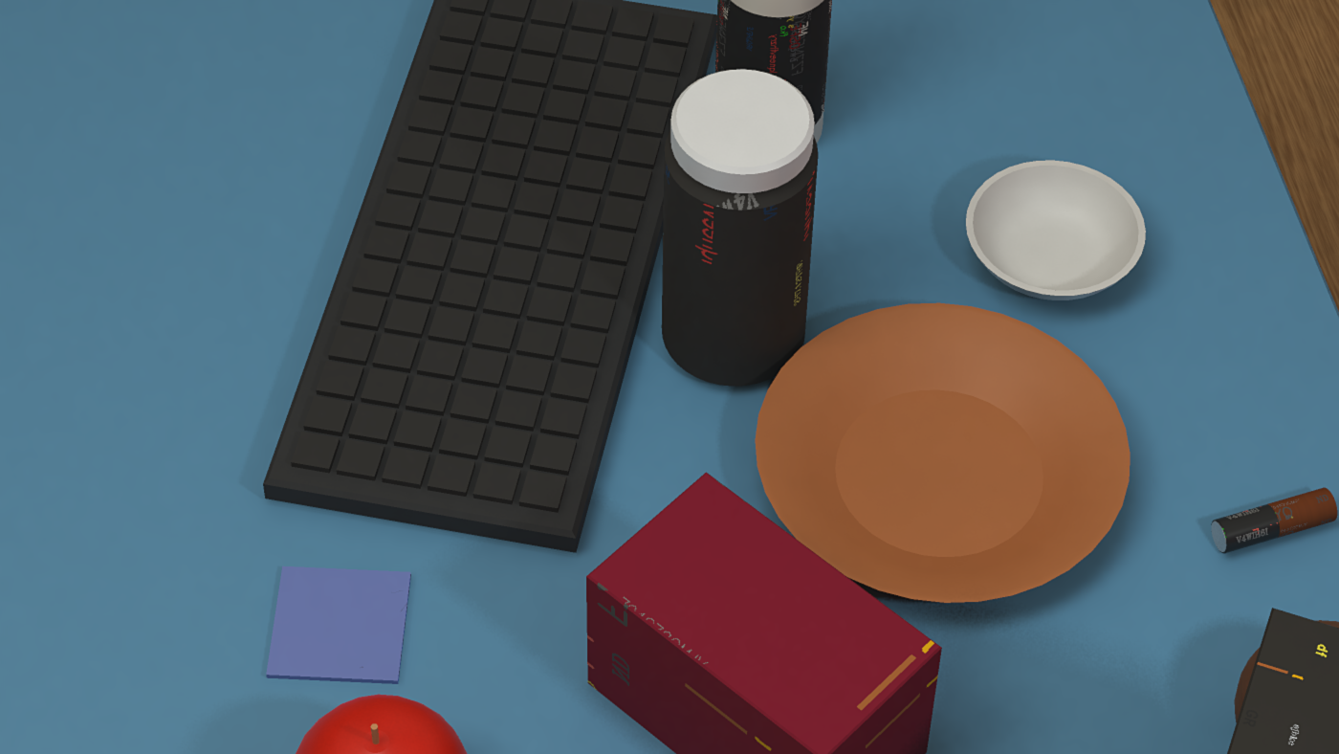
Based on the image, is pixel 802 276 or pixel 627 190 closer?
pixel 802 276

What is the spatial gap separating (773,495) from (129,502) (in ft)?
0.862

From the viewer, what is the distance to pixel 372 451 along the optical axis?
4.177 ft

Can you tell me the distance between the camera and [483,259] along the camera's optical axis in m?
1.337

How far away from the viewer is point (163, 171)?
1.389 m

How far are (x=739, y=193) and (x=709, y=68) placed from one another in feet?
0.728

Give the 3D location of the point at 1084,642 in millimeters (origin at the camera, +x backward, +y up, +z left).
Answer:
(-1240, -105, -164)

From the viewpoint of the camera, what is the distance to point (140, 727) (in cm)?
121.0

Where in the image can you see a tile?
(339, 625)

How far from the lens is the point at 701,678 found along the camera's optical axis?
3.770ft

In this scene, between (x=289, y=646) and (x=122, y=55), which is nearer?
(x=289, y=646)

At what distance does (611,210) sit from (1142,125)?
0.249 meters

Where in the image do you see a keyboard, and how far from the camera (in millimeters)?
(495, 272), 1333 millimeters

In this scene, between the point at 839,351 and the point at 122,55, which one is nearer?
the point at 839,351

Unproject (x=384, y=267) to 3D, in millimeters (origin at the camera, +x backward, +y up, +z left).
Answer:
(-1334, 47, 121)

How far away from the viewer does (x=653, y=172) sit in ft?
4.506

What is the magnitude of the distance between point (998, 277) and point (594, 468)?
0.197 meters

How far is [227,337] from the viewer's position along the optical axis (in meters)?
1.331

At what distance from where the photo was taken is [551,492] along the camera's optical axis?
1261 millimetres
